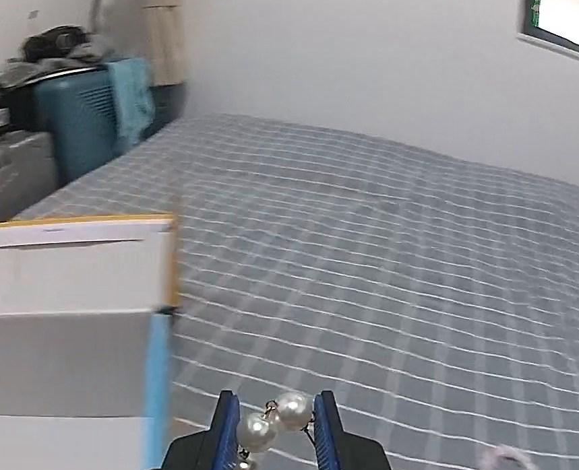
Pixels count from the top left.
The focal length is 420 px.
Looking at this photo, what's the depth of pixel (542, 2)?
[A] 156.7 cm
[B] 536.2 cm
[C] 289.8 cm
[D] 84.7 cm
[D]

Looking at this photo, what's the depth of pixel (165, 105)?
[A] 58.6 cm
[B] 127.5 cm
[B]

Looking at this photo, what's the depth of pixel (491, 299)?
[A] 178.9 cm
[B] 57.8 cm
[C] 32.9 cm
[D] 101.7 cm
[B]

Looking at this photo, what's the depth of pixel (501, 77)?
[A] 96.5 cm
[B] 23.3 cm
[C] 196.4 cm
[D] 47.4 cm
[A]

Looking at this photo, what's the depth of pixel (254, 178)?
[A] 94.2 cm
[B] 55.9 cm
[A]

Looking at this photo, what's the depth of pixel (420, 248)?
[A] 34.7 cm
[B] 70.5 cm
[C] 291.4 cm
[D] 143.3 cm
[B]

